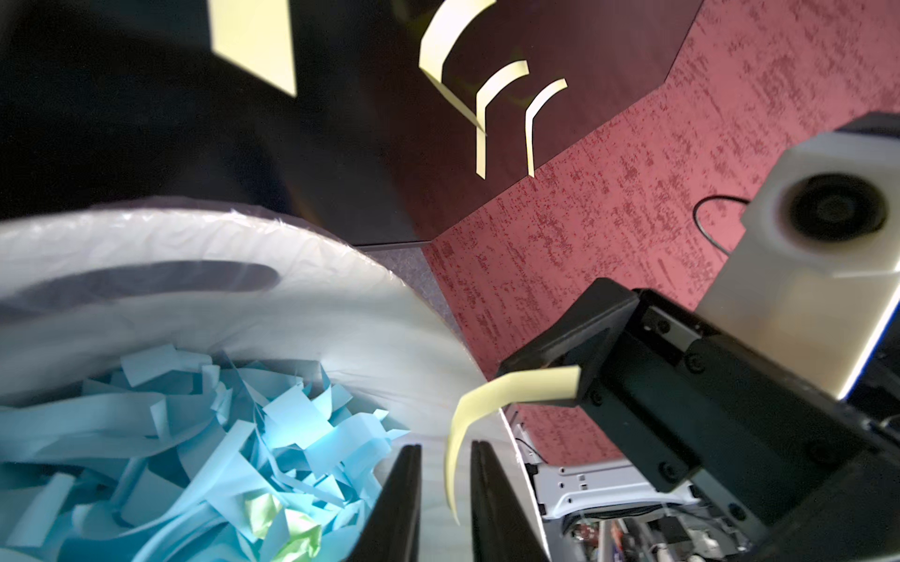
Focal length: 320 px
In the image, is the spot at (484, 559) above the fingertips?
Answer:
no
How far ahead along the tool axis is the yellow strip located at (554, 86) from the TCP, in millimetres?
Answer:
207 mm
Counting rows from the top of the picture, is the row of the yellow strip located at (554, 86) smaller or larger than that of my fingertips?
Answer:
smaller
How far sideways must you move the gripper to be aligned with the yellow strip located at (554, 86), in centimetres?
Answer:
8.0 cm right
